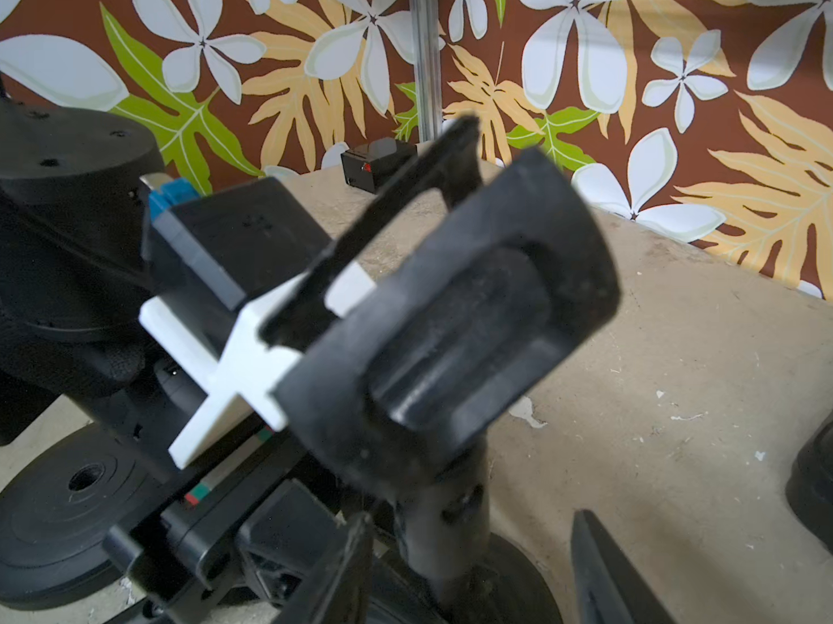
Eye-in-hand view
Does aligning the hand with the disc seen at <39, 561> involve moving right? No
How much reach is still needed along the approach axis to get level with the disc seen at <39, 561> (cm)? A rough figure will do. About 6 cm
